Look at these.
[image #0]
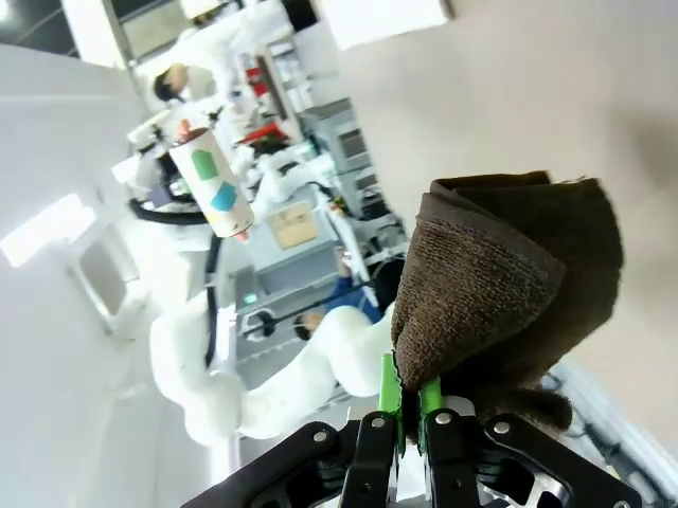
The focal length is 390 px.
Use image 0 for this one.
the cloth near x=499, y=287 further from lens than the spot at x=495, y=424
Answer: Yes.
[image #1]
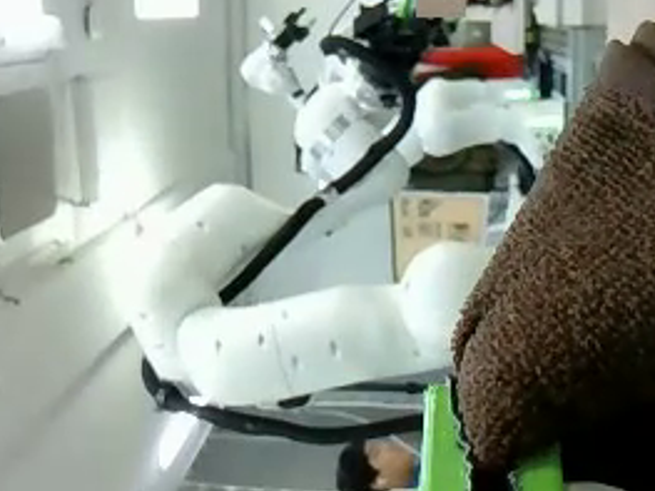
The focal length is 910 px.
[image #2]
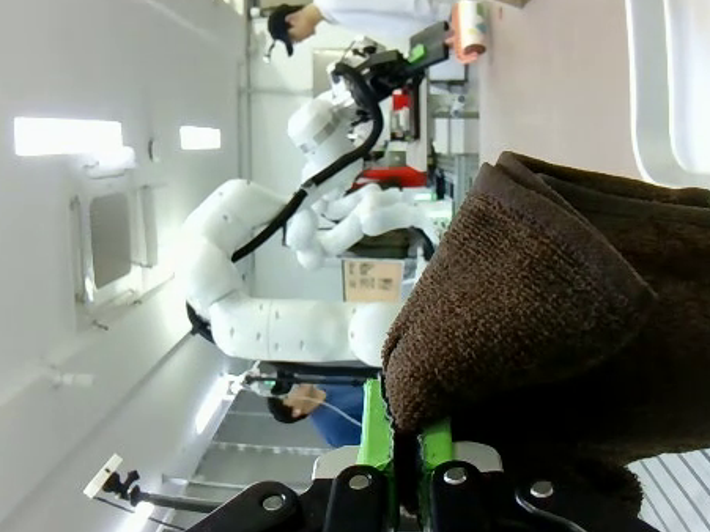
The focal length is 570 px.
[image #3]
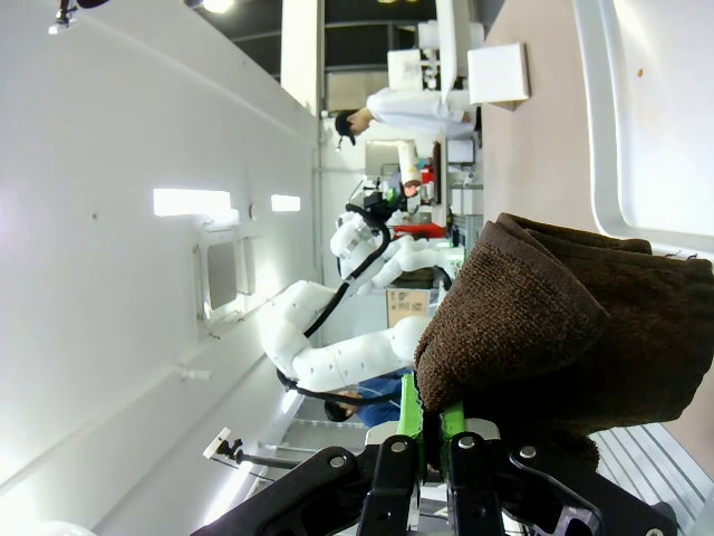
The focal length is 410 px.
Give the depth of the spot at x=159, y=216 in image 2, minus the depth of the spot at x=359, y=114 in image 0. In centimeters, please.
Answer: 308.2 cm.
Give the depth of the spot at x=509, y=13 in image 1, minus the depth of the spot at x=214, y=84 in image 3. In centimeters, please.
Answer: -62.8 cm.
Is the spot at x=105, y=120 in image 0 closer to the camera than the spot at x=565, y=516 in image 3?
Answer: No.
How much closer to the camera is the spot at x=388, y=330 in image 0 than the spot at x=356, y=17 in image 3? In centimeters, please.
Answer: 486.4 cm.
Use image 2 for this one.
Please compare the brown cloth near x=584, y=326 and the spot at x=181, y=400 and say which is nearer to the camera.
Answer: The brown cloth near x=584, y=326.
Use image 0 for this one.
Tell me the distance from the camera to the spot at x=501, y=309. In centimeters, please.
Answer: 11.3 cm.
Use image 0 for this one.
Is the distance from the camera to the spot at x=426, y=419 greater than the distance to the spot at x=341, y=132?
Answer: No.
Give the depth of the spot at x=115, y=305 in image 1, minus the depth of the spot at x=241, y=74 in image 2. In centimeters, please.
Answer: -165.6 cm.
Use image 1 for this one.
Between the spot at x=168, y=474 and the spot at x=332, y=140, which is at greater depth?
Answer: The spot at x=168, y=474.
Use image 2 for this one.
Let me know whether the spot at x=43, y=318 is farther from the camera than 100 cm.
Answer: Yes.
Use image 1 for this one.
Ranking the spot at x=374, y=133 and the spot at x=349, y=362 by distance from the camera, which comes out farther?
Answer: The spot at x=374, y=133.
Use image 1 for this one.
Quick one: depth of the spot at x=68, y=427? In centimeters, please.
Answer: 357.5 cm.
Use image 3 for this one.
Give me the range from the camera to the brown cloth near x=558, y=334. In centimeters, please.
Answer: 10.6 cm.
